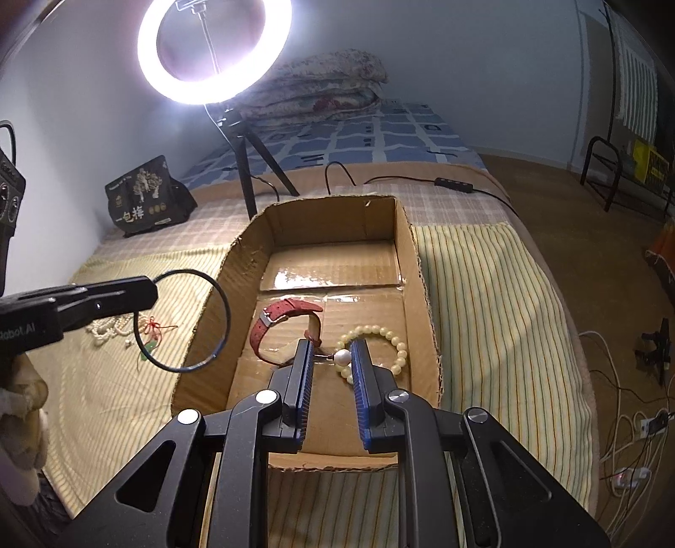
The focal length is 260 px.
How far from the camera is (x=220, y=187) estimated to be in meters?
0.561

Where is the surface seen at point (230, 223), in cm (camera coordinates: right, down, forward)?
(-17.8, -10.0, 42.6)

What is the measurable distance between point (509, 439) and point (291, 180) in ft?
1.763

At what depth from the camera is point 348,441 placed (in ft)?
0.541

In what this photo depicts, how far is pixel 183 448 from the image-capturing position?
1.92 inches

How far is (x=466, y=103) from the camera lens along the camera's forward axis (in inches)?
44.40

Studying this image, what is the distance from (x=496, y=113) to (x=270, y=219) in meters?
1.656

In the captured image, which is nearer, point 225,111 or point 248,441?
point 248,441

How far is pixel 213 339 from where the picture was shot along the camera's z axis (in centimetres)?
20.2

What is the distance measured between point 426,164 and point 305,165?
29.3 cm

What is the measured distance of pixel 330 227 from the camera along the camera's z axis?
31.3 cm

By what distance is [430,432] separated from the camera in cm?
6.1

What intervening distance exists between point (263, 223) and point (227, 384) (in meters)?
0.188

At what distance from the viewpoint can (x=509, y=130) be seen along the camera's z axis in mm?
1161

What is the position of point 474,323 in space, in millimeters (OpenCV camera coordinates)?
(134, 41, 215)

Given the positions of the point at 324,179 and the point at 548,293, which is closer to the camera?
the point at 548,293

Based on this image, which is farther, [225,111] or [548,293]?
[225,111]

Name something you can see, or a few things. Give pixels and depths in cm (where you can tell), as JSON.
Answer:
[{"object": "pearl earring", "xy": [341, 358], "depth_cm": 13.2}, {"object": "thin bangle", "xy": [210, 295]}, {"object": "cardboard box", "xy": [417, 269], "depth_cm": 19.8}]
